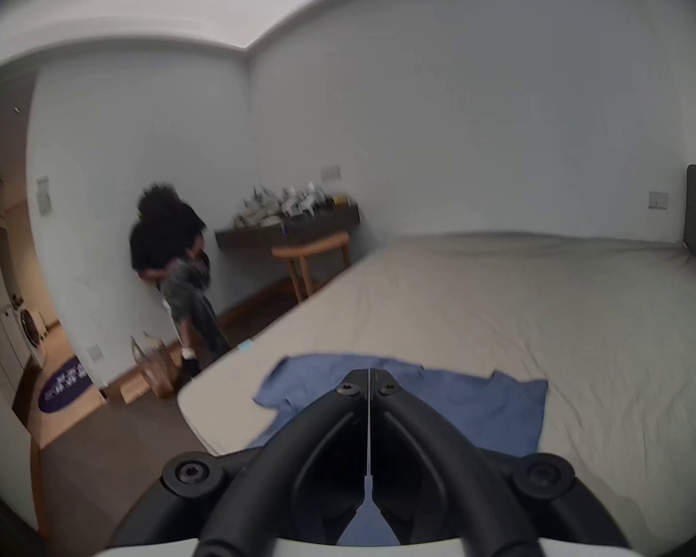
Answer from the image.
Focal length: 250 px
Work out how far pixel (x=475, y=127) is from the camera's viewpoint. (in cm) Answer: 108.8
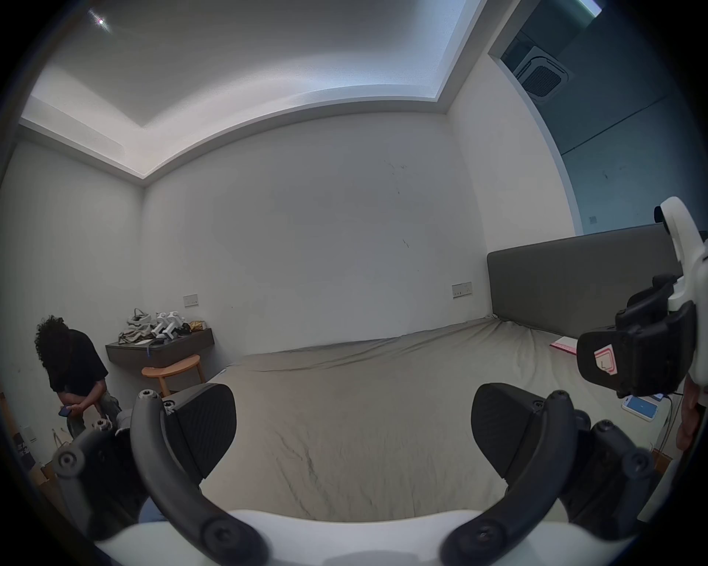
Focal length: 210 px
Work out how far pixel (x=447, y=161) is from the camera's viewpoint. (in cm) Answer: 143.6
